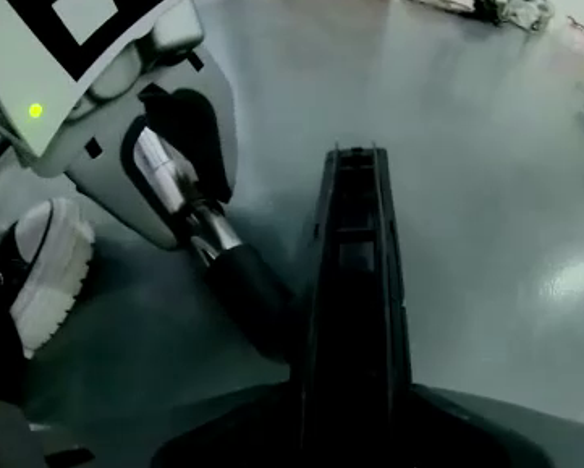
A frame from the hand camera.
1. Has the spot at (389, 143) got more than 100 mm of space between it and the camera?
yes
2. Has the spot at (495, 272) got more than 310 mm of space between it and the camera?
no
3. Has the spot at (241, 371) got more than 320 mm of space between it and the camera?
no
